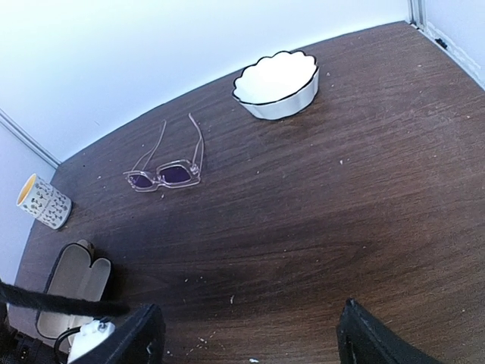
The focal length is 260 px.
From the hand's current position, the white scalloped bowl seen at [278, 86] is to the right.
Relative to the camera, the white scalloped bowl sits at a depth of 40.8 cm.
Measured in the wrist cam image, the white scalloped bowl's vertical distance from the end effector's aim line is 6.6 cm up.
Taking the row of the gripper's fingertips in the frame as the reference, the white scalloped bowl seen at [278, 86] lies above it.
